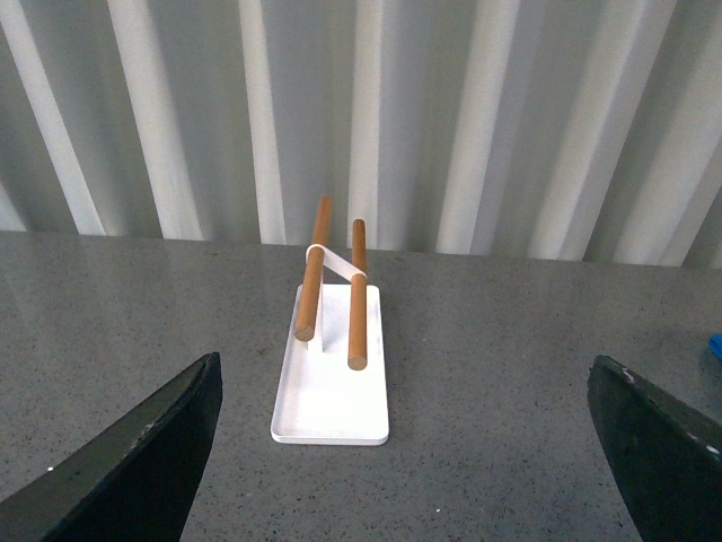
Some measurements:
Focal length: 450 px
Prompt: Estimate the distance from the camera to the point at <372, 106>.
[A] 11.3 in [B] 22.9 in
Response: B

Prompt: Camera-to-point at <97, 353> range?
[A] 97.3 in [B] 18.9 in [C] 56.3 in [D] 32.6 in
Response: B

Prompt: I'd like the distance from the camera to the point at <289, 123>.
[A] 23.7 in [B] 15.8 in [C] 35.6 in [D] 53.5 in
Response: A

Prompt: please estimate depth for the point at <46, 242>
[A] 27.4 in [B] 15.2 in
Response: A

Prompt: Report the depth value at the point at <140, 411>.
[A] 3.1 in [B] 4.3 in [C] 6.0 in
Response: A

